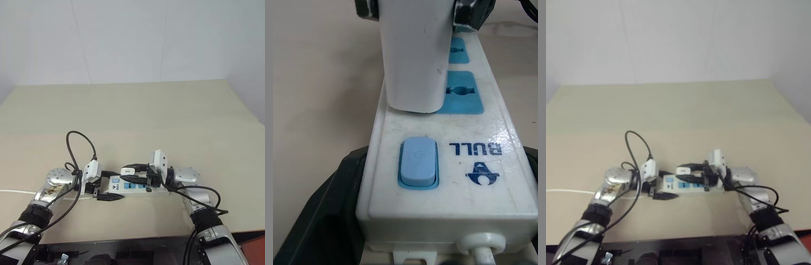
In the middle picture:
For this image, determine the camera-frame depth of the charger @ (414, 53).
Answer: 7.0 centimeters.
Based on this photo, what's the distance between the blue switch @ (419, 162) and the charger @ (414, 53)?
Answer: 3.4 centimeters.
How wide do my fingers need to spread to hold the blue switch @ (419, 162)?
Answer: 1.3 centimeters.
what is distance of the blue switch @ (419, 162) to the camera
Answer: 7.1 centimeters.
